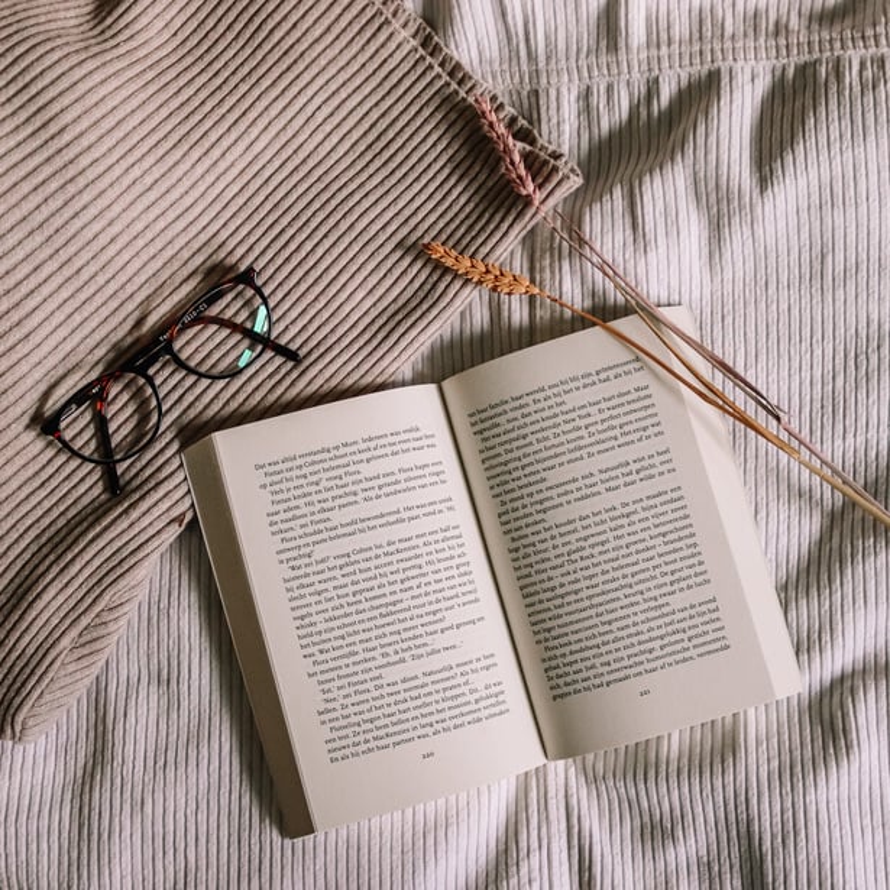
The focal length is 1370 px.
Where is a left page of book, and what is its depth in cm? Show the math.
Position in the image: (366, 604)
Edge pixels: (297, 413), (431, 795)
Size in pixels = sqrt((431 - 297)**2 + (795 - 413)**2) = 405 px
Actual size ~ 19.8 cm
Distance = focal length * actual size / size in pixels = 1370 * 19.8 / 405 = 67.0 cm
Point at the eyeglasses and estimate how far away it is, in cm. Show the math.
Position in the image: (133, 391)
Edge pixels: (67, 449), (267, 298)
Size in pixels = sqrt((267 - 67)**2 + (449 - 298)**2) = 251 px
Actual size ~ 12.2 cm
Distance = focal length * actual size / size in pixels = 1370 * 12.2 / 251 = 66.6 cm
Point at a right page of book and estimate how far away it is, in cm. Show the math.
Position in the image: (617, 541)
Edge pixels: (543, 346), (691, 724)
Size in pixels = sqrt((691 - 543)**2 + (724 - 346)**2) = 406 px
Actual size ~ 20.0 cm
Distance = focal length * actual size / size in pixels = 1370 * 20.0 / 406 = 67.5 cm
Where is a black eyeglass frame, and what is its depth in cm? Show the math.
Position in the image: (148, 359)
Edge pixels: (64, 446), (264, 293)
Size in pixels = sqrt((264 - 64)**2 + (446 - 293)**2) = 252 px
Actual size ~ 12.2 cm
Distance = focal length * actual size / size in pixels = 1370 * 12.2 / 252 = 66.3 cm
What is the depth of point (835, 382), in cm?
69.3
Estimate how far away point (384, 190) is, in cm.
68.9
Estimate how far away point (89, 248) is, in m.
0.661
